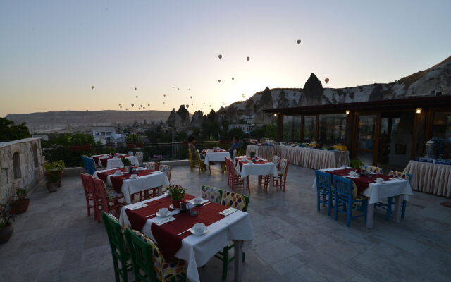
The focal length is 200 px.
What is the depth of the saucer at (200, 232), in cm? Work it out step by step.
Edges: (190, 231), (207, 230)
Real size ≈ 16.5 cm
Size in the image = √((207 − 190)² + (231 − 230)²) = 17 px
Distance = focal length × real size ÷ size in the image = 200 × 16.5 ÷ 17 = 194.1 cm
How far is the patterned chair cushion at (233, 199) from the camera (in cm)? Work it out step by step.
Edges: (221, 198), (248, 203)
Real size ≈ 37.3 cm
Size in the image = √((248 − 221)² + (203 − 198)²) = 27 px
Distance = focal length × real size ÷ size in the image = 200 × 37.3 ÷ 27 = 276.3 cm
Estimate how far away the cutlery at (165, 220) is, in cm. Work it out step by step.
Edges: (154, 223), (173, 217)
Real size ≈ 21.4 cm
Size in the image = √((173 − 154)² + (223 − 217)²) = 20 px
Distance = focal length × real size ÷ size in the image = 200 × 21.4 ÷ 20 = 214.0 cm
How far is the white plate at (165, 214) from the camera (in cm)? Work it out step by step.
Edges: (156, 214), (172, 214)
Real size ≈ 18.0 cm
Size in the image = 172 − 156 = 16 px
Distance = focal length × real size ÷ size in the image = 200 × 18.0 ÷ 16 = 225.0 cm
